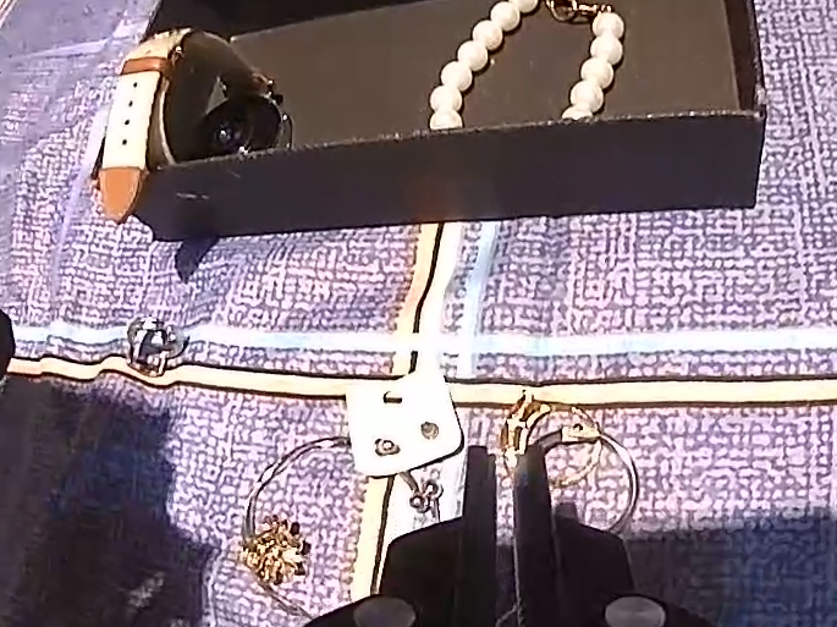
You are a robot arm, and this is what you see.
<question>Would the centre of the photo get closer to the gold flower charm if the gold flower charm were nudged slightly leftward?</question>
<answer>No.</answer>
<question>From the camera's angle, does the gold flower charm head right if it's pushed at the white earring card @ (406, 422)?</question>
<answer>Yes.</answer>
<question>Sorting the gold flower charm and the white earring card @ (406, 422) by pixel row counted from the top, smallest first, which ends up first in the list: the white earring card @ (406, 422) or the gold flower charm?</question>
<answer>The white earring card.</answer>
